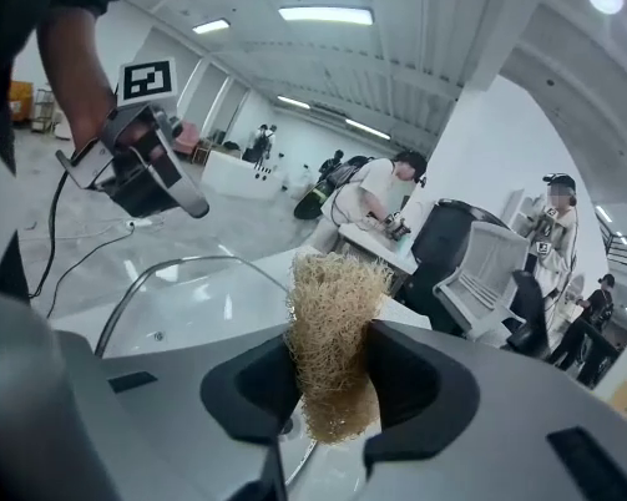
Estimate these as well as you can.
I want to know how far point 443,241 is from the camera. -> Approximately 1.21 metres
Any idea how far point 479,330 is from point 443,241? -> Approximately 0.77 metres
How far away from the viewer does point 406,252 sit? -> Approximately 1.09 metres
How far apart, point to point, are point 347,109 and point 242,175? -> Approximately 2.93 metres
Could you estimate how much farther point 267,143 is from the camera than point 242,175? -> Approximately 1.74 metres
Point 389,82 is how far from point 406,252? -> Approximately 2.91 metres
